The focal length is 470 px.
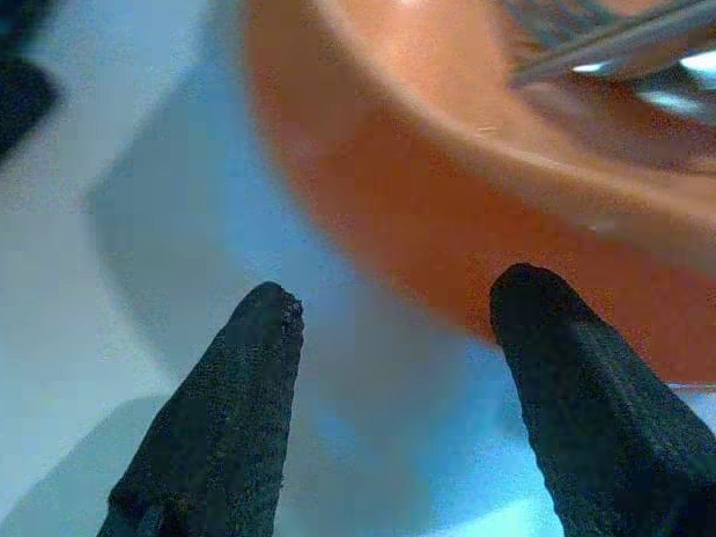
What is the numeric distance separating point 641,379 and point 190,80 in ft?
0.57

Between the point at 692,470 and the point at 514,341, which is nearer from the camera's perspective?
the point at 692,470

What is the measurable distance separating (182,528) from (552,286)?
6.9cm

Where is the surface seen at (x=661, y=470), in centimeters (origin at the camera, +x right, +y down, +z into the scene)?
(3.6, 2.4, 5.5)

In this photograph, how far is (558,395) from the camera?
73mm

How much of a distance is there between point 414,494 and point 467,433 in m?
0.02

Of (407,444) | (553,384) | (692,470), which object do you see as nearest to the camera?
(692,470)

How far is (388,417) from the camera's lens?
0.12 meters

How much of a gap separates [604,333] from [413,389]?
60 mm

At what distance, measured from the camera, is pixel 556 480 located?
0.243 ft

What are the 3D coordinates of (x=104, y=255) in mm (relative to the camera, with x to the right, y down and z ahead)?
(-83, -4, 153)

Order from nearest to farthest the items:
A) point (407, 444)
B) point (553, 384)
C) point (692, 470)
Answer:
point (692, 470) < point (553, 384) < point (407, 444)

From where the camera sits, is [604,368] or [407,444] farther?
[407,444]

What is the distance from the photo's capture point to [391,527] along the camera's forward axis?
0.376 feet

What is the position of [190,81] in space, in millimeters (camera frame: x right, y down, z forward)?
(-63, -70, 175)

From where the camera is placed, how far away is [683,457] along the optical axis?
0.06 meters

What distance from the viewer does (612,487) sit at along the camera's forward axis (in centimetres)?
6.1

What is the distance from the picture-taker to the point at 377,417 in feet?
0.40

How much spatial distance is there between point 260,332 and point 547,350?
48mm

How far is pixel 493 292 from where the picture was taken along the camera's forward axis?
9.7 cm

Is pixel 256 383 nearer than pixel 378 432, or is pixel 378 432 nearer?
pixel 256 383

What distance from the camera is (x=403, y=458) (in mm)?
119
